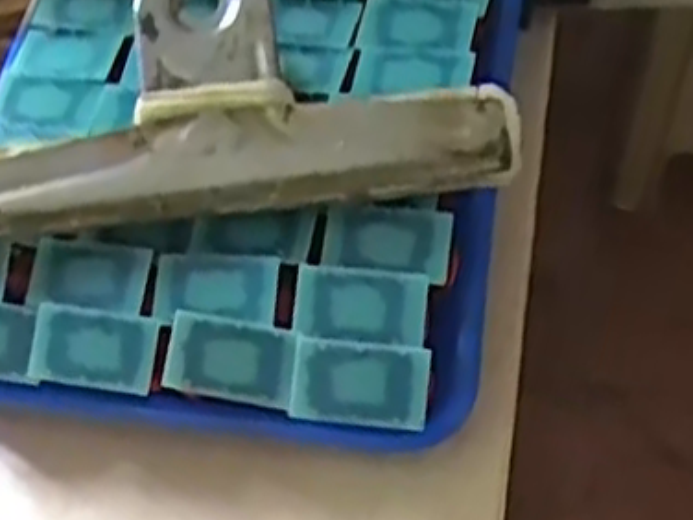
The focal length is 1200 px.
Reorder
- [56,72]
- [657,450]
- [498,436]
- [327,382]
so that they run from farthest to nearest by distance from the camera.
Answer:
[657,450], [56,72], [498,436], [327,382]

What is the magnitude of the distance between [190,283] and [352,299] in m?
0.066

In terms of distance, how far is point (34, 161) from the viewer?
1.555 ft

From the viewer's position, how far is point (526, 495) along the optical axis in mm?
1544

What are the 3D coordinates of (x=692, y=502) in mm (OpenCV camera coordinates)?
(428, 303, 1535)

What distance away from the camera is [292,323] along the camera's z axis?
465 mm

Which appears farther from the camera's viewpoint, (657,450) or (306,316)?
(657,450)

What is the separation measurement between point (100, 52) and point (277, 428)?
0.200m

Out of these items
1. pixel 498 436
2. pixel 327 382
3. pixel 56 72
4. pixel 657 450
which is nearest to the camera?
pixel 327 382

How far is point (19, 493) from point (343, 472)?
13.6 cm

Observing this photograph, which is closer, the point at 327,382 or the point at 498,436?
the point at 327,382

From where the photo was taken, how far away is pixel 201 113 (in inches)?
18.61

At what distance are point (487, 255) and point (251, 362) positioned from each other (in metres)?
0.107

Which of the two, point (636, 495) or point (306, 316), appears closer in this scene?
point (306, 316)

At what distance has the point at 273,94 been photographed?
471 millimetres

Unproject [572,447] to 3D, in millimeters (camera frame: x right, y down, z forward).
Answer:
(280, 234, 1524)

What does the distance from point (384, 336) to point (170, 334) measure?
0.083m

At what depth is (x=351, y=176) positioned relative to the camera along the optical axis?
47.2cm

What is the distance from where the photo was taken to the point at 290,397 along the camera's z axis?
1.483 feet

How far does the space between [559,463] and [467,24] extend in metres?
1.073

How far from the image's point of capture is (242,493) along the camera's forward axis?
1.553ft

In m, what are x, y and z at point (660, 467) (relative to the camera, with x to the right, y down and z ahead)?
(0.382, 0.255, 1.506)

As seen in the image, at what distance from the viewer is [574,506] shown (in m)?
1.540
